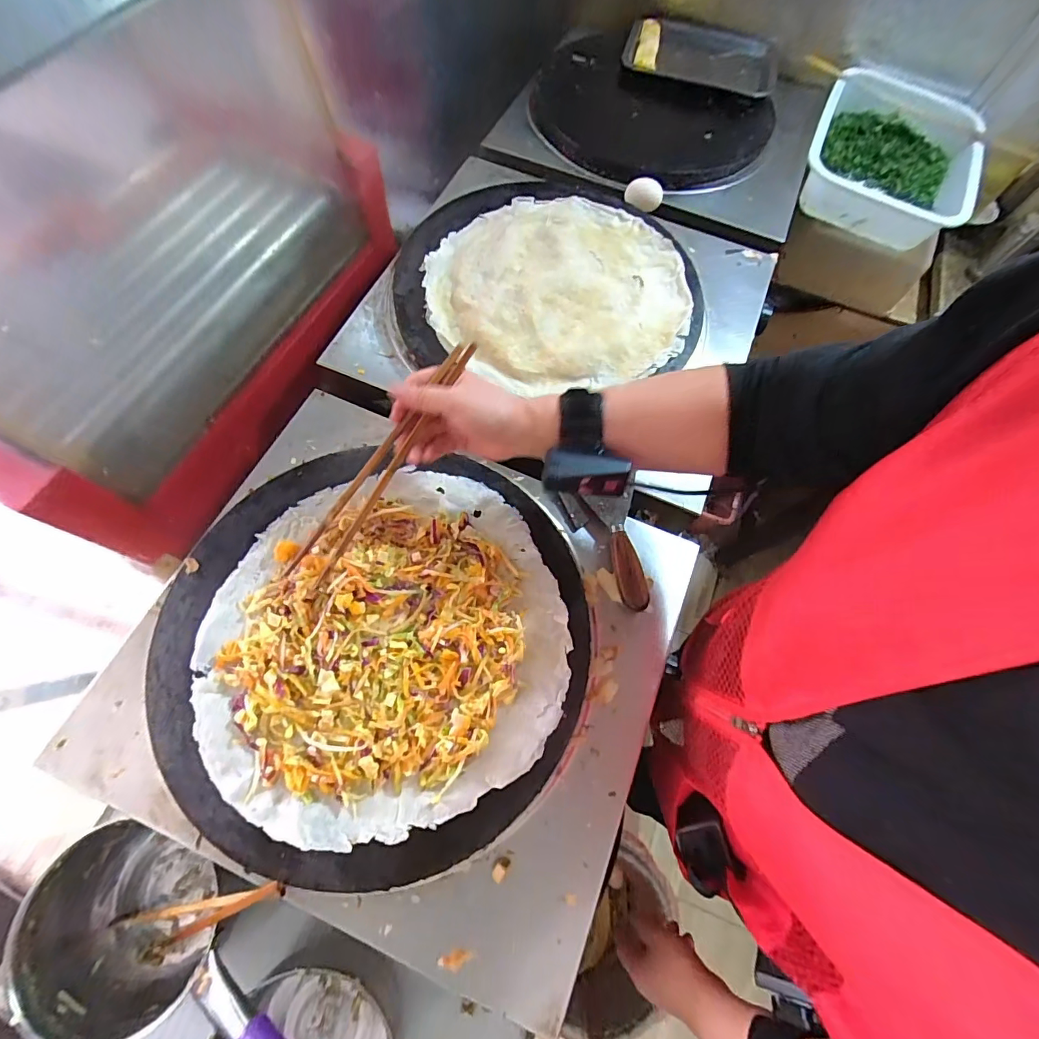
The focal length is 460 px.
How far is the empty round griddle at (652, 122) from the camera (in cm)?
76.2
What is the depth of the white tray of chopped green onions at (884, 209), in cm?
75.9
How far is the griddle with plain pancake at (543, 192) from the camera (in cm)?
58.8
